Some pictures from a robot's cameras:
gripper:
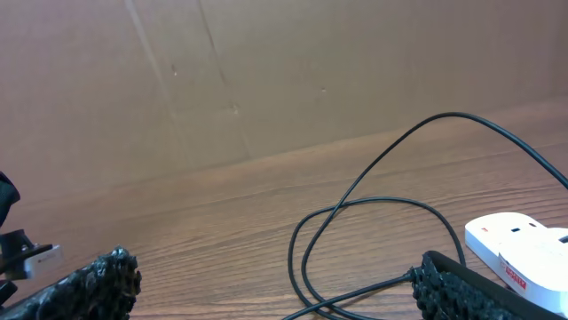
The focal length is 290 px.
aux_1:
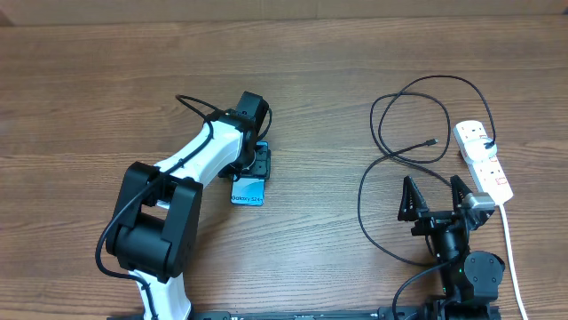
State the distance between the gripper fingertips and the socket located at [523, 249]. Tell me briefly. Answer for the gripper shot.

235 mm.

